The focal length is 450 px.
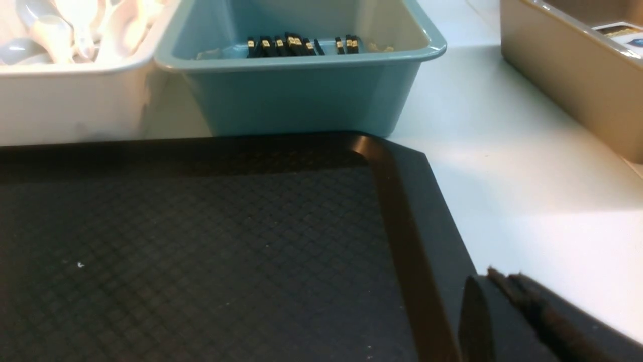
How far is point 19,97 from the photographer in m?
0.345

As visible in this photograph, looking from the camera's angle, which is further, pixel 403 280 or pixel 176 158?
pixel 176 158

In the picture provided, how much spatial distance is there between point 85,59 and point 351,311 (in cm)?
35.4

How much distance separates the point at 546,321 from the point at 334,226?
23.6 centimetres

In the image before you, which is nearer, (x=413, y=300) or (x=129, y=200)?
(x=413, y=300)

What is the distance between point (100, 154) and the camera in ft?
1.286

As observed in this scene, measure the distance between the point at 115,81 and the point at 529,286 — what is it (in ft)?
1.121

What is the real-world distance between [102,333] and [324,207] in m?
0.163

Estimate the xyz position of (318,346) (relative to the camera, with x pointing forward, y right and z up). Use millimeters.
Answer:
(247, -7, -85)

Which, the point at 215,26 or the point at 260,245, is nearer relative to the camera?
the point at 260,245

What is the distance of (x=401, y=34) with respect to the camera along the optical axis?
1.490 ft

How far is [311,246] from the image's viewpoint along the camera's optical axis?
0.307 metres

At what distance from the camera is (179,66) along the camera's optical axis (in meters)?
0.333

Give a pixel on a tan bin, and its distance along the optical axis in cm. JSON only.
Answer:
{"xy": [578, 75], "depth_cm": 41.7}

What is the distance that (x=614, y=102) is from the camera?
381 mm

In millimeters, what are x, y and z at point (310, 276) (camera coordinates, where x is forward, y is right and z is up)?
(286, -13, -55)

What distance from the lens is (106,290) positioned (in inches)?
11.16

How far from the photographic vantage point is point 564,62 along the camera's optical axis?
1.417 feet
